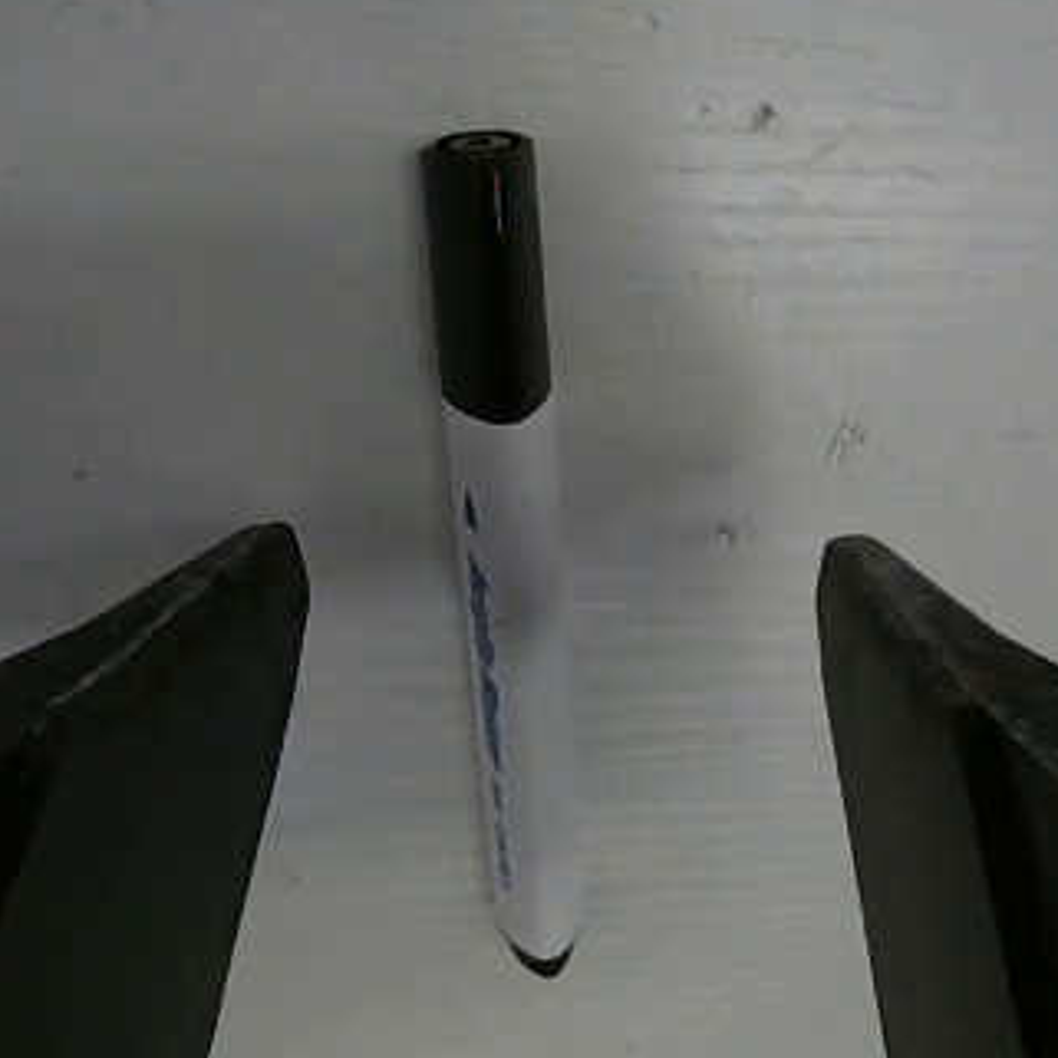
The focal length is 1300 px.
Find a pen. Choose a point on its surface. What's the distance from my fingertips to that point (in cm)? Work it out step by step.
Where the fingertips would meet: at (554, 560), depth ≈ 14.9 cm
Pen: at (489, 354), depth ≈ 14.5 cm
Forward = object depth - fingertip depth = 14.5 - 14.9 = -0.4 cm
Right of the fingertips ≈ -0.7 cm
Down from the fingertips ≈ -2.3 cm
Straight-line distance = sqrt(forward^2 + right^2 + down^2) = sqrt((-0.4)^2 + (-0.7)^2 + (-2.3)^2) = 2.4 cm
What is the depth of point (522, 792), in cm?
17.8
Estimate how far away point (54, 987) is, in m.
0.084
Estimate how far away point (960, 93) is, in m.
0.149
